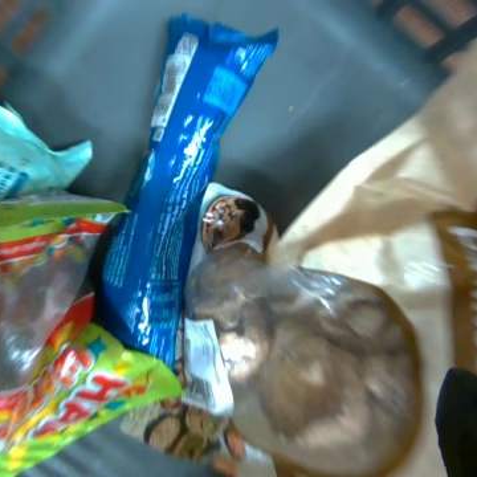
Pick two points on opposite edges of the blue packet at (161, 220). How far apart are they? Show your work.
Actual size ≈ 16.0 cm
Edge pixels: (123, 341), (224, 27)
Size in pixels = √((224 − 123)² + (341 − 27)²) = 330 px
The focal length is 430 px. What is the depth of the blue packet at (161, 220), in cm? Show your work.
Depth = focal length × actual size ÷ size in pixels = 430 × 16.0 ÷ 330 = 20.8 cm
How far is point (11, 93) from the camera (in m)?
0.230
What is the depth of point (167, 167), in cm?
20.8
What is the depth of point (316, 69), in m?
0.237
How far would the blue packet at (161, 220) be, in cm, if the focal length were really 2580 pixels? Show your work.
Depth = focal length × actual size ÷ size in pixels = 2580 × 16.0 ÷ 330 = 125.1 cm
